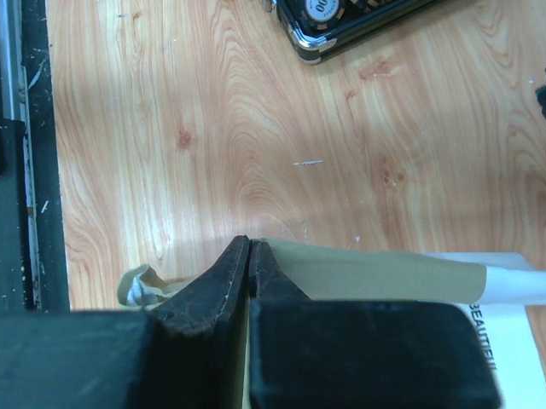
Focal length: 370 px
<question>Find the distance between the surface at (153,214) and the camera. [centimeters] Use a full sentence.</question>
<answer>The surface at (153,214) is at a depth of 29.9 centimeters.</answer>
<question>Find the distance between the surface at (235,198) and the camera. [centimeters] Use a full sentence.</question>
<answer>The surface at (235,198) is at a depth of 29.5 centimeters.</answer>
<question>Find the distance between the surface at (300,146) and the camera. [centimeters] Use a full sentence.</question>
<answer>The surface at (300,146) is at a depth of 29.7 centimeters.</answer>
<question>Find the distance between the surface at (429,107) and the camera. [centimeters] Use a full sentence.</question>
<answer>The surface at (429,107) is at a depth of 29.2 centimeters.</answer>
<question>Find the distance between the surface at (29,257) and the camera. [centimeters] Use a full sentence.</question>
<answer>The surface at (29,257) is at a depth of 31.0 centimeters.</answer>
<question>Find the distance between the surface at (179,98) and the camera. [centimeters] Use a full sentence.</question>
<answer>The surface at (179,98) is at a depth of 31.4 centimeters.</answer>
